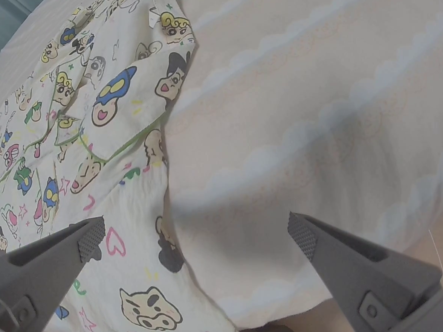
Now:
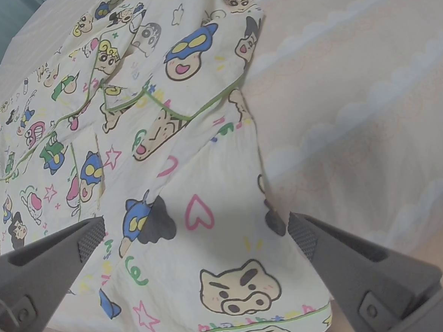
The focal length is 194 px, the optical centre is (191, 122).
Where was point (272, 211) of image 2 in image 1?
[168, 249]
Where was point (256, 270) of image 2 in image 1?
[157, 296]
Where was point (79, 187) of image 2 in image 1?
[42, 208]
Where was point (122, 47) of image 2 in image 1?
[76, 79]
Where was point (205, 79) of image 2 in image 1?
[119, 125]
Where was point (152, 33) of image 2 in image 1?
[100, 66]
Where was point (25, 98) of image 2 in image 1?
[6, 118]
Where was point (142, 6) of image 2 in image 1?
[92, 38]
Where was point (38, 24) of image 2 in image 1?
[22, 38]
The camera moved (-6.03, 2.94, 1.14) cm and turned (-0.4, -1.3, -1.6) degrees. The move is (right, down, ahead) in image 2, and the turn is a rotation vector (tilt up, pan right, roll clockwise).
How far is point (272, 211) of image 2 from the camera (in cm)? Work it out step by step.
Match in image 1: (168, 249)
Lens distortion: too large to triangulate
Depth by eye ≈ 9.8 cm
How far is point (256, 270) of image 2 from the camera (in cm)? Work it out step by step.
Match in image 1: (157, 296)
Lens distortion: too large to triangulate
Depth by eye ≈ 9.1 cm
